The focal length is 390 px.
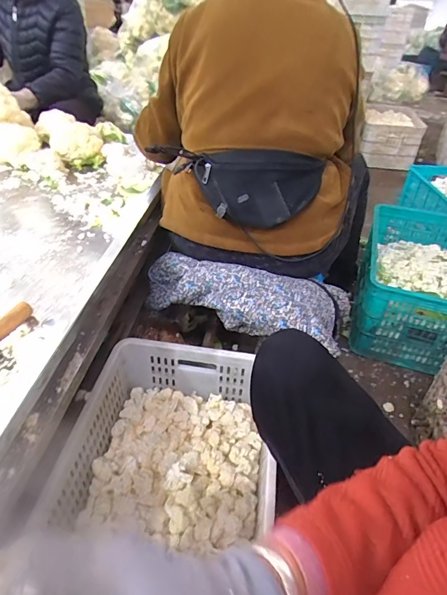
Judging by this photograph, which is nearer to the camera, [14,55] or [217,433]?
[217,433]

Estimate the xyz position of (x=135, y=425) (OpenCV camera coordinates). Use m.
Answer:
(-0.191, 0.279, 0.849)

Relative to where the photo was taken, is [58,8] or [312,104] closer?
[312,104]

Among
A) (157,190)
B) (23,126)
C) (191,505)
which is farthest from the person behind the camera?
(23,126)

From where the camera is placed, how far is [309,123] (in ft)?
2.500

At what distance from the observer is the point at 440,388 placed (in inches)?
35.31

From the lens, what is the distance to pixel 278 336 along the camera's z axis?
56.5 centimetres

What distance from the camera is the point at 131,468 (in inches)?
29.55

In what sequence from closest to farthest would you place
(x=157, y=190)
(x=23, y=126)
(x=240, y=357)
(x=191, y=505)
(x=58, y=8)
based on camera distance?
1. (x=191, y=505)
2. (x=240, y=357)
3. (x=157, y=190)
4. (x=23, y=126)
5. (x=58, y=8)

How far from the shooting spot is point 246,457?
0.792m

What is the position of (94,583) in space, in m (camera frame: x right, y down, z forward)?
(-0.061, 0.136, 0.186)

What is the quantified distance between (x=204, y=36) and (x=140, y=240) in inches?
18.08

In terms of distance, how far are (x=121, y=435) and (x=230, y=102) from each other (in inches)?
29.09

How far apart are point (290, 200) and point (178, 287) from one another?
30.1 centimetres

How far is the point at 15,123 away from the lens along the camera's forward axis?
1.352 metres

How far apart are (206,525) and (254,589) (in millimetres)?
537

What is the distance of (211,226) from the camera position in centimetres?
84.7

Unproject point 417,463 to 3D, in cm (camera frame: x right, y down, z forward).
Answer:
(15.2, 12.9, 30.6)

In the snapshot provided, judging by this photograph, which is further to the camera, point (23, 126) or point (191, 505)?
point (23, 126)

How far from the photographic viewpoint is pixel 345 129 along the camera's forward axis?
90.9 centimetres

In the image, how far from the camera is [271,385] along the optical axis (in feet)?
1.723

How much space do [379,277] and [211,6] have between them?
2.762ft

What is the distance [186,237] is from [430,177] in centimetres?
140.6
